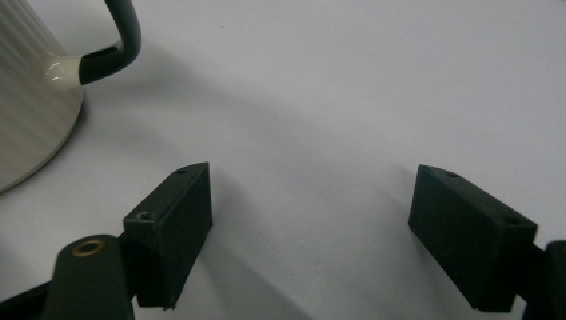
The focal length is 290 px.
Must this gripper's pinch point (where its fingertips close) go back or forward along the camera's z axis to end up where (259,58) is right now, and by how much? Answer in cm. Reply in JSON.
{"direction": "forward", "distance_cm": 3.2}

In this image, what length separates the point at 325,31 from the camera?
15.5 cm

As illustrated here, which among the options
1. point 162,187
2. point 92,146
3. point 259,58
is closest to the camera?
point 162,187

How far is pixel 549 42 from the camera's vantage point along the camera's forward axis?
15.1cm

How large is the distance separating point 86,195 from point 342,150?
100 millimetres

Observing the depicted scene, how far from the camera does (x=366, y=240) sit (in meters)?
0.10

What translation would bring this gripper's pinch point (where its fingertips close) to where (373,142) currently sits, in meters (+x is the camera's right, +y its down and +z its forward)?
(0.028, -0.014, 0.007)

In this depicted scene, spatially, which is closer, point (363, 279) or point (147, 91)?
point (363, 279)

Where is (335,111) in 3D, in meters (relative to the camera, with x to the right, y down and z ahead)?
(0.023, -0.021, 0.127)

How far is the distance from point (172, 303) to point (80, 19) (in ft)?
0.56

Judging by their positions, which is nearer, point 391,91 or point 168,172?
point 168,172

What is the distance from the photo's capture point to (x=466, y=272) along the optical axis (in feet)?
0.22

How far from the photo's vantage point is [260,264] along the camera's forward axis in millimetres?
95

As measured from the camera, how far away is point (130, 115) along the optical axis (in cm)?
12.7

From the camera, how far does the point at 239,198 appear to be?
107 mm

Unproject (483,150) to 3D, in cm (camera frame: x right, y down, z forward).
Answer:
(8.2, -0.4, 11.8)

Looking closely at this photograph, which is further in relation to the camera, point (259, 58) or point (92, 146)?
point (259, 58)

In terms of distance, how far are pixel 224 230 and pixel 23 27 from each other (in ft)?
0.31

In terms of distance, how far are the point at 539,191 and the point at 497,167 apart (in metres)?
0.02

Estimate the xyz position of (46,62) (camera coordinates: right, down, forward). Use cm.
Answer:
(-8.3, -3.4, 10.1)

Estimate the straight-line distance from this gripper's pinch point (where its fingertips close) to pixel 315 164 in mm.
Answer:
6

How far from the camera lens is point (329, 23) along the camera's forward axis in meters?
0.16

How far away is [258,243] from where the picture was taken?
0.10 meters

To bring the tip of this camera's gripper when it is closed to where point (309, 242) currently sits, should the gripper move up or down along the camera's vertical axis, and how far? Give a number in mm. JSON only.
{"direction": "down", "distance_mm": 21}

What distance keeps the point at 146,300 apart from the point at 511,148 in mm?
140

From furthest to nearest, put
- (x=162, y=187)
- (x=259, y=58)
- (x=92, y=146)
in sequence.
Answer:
(x=259, y=58)
(x=92, y=146)
(x=162, y=187)

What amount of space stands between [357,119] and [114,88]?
0.11m
